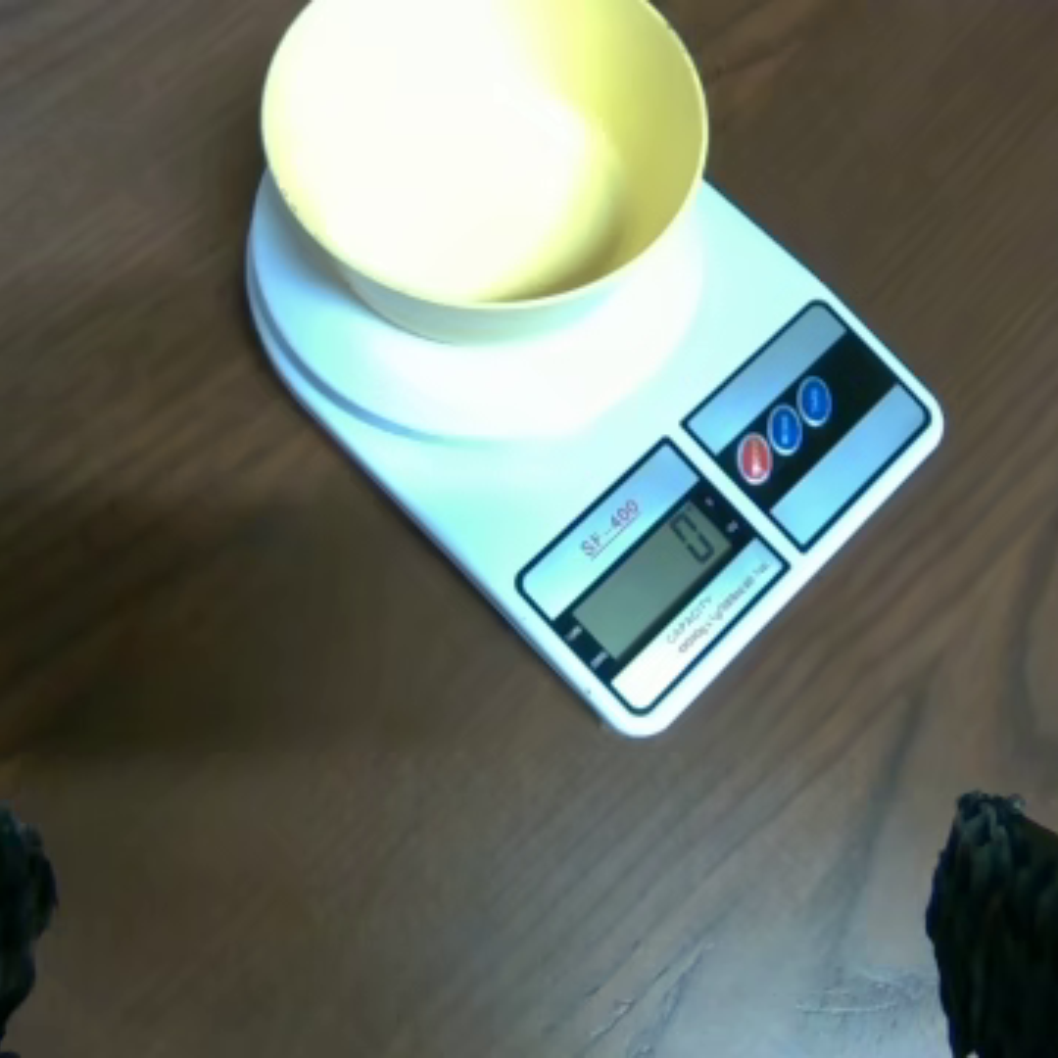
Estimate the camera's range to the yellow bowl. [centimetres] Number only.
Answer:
29.6
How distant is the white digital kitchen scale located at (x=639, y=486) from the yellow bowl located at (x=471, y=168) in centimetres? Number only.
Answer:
11.1
